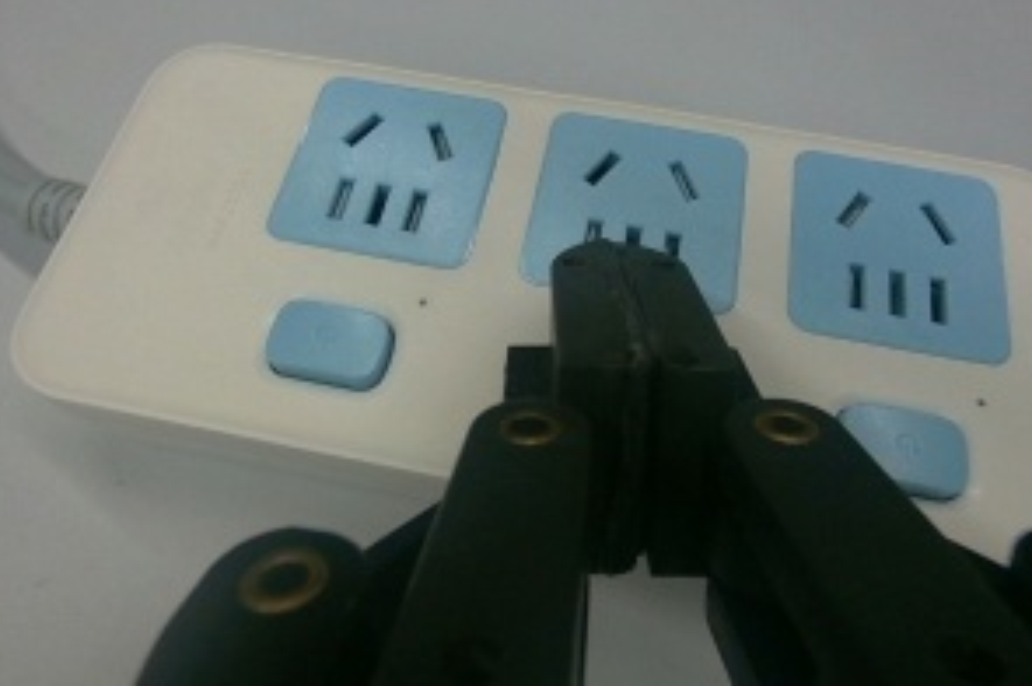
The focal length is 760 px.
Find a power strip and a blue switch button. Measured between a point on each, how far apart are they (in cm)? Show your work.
Power strip: at (292, 292), depth ≈ 11.8 cm
Blue switch button: at (327, 337), depth ≈ 11.3 cm
Difference across the image ≈ 1.0 cm
Depth difference = 11.8 - 11.3 = 0.5 cm
Total distance = √(difference across the image² + depth difference²) = √(1.0² + 0.5²) = 1.1 cm
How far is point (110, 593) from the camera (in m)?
0.125
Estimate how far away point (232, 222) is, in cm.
12.4
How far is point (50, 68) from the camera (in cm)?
17.7
